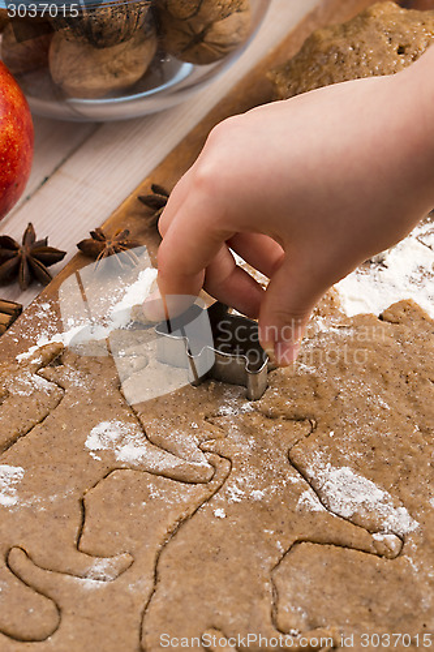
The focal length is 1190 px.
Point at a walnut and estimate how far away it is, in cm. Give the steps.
Pixel: (99, 64)
Edge pixels: (51, 72), (153, 56)
Size in pixels = √((153 - 51)² + (72 - 56)²) = 103 px
Actual size ≈ 4.5 cm
Depth = focal length × actual size / size in pixels = 1190 × 4.5 / 103 = 52.0 cm
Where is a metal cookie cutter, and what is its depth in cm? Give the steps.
Pixel: (215, 348)
Edge pixels: (158, 325), (267, 369)
Size in pixels = √((267 - 158)² + (369 - 325)²) = 118 px
Actual size ≈ 4.6 cm
Depth = focal length × actual size / size in pixels = 1190 × 4.6 / 118 = 46.4 cm
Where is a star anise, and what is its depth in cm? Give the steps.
Pixel: (110, 247)
Edge pixels: (78, 243), (140, 245)
Size in pixels = √((140 - 78)² + (245 - 243)²) = 62 px
Actual size ≈ 2.7 cm
Depth = focal length × actual size / size in pixels = 1190 × 2.7 / 62 = 51.8 cm
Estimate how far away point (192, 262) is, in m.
0.42
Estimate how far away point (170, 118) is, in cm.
59.1
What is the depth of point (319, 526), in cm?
42.7
